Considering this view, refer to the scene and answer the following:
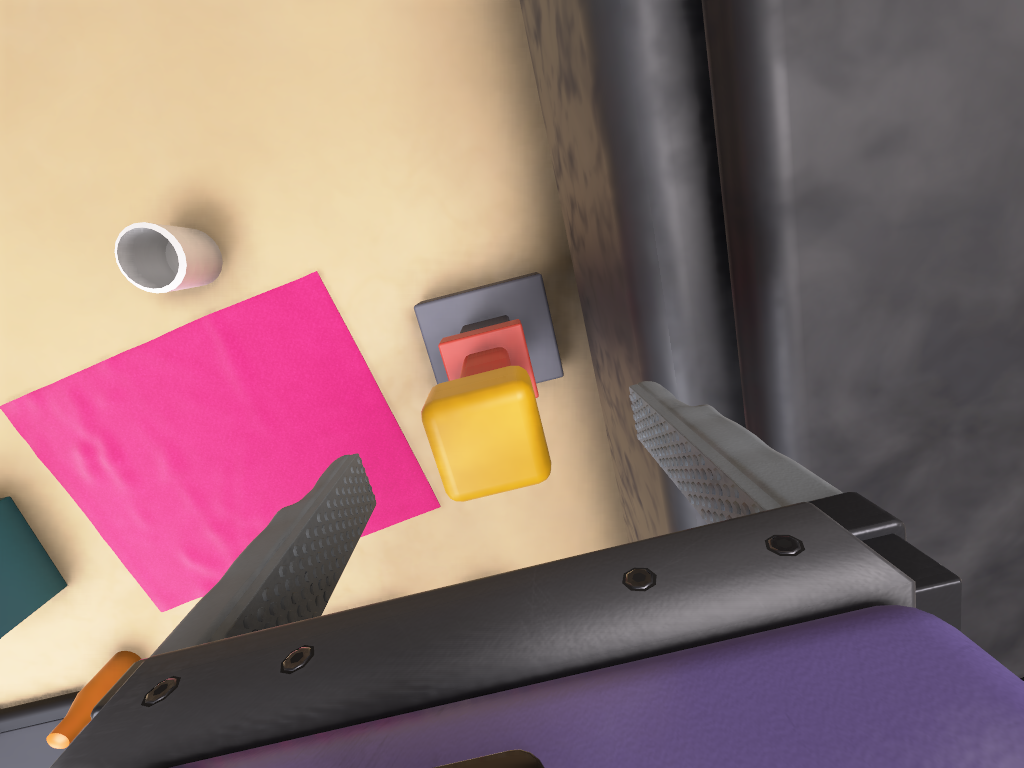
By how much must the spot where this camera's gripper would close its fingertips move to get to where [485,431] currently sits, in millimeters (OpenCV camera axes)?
(-7, -4, 13)

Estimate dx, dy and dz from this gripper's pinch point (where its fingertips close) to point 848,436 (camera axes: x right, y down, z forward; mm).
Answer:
(161, -1, 26)

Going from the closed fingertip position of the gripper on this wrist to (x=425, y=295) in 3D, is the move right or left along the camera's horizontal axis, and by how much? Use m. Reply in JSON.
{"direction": "left", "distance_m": 0.079}

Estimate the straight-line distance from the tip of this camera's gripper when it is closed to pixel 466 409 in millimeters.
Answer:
23

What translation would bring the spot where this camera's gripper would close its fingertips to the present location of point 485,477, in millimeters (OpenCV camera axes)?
(-7, 17, 20)

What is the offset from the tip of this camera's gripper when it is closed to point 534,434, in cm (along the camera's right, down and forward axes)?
(1.5, -0.3, 1.6)

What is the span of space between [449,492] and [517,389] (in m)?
0.058

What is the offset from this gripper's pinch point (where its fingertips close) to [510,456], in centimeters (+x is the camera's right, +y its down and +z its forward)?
(0.4, 0.7, 1.7)

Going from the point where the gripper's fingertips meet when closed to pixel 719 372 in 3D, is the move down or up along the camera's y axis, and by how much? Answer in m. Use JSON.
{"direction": "up", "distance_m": 0.031}

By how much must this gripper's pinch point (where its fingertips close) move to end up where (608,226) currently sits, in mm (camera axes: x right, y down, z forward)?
(60, -115, 72)

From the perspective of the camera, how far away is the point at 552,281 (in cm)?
44.0

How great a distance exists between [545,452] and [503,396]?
3.4cm

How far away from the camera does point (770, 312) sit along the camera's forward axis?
0.197m

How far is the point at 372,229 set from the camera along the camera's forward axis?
16.56 inches

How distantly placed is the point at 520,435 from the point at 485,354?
114 millimetres

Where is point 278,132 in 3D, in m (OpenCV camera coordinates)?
(-0.204, -0.220, 0.395)

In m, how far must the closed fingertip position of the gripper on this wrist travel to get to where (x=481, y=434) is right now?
0.016

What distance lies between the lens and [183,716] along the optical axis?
60mm

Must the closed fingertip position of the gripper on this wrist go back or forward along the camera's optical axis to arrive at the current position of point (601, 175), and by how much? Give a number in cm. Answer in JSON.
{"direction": "forward", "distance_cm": 6.1}

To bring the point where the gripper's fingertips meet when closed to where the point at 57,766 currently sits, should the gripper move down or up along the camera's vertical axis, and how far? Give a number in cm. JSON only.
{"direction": "down", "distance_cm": 2.4}
